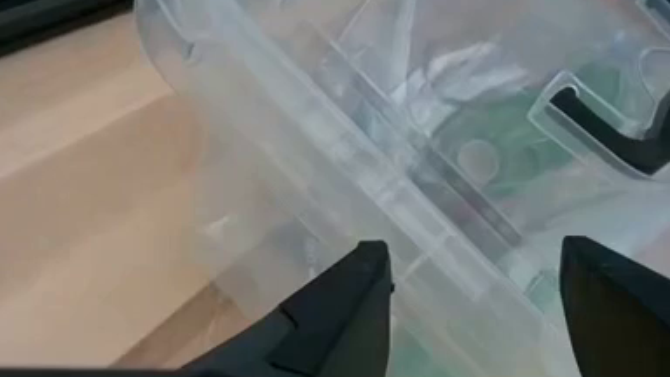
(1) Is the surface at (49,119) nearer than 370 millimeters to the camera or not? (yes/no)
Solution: yes
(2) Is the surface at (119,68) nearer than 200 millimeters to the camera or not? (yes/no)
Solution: no
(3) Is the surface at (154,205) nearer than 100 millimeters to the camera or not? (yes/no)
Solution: no
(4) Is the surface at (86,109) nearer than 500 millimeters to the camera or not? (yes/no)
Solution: yes
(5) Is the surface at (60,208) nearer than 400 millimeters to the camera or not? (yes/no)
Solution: yes
